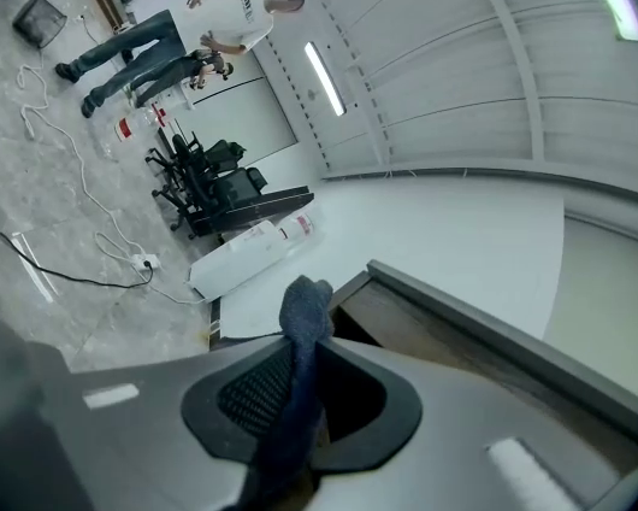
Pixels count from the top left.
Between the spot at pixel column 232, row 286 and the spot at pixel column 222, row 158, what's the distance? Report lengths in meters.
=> That's roughly 1.68 metres.
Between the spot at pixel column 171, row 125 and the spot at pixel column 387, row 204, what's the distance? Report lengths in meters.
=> That's roughly 3.67 metres.
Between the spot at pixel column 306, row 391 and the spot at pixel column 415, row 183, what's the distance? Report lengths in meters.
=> That's roughly 2.13 metres.
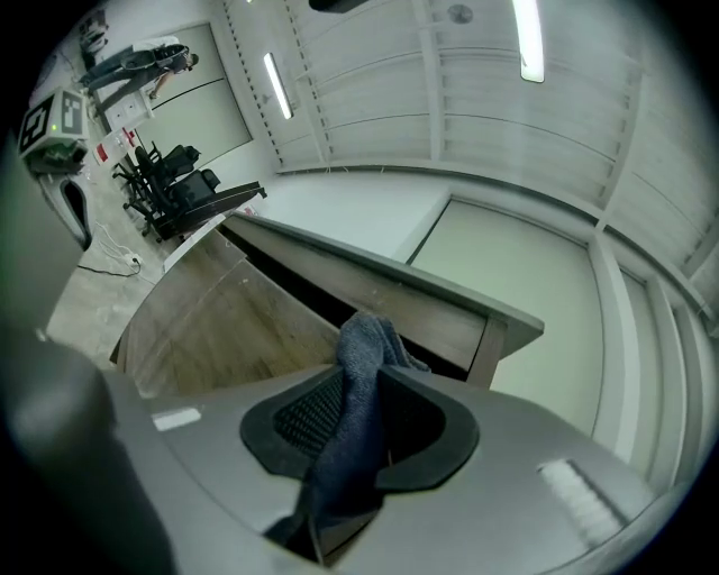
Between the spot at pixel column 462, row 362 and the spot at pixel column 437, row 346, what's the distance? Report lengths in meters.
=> That's roughly 0.02 metres.
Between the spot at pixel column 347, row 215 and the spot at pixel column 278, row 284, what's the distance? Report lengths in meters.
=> That's roughly 1.29 metres.
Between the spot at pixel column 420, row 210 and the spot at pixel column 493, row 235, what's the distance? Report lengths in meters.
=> That's roughly 0.64 metres.
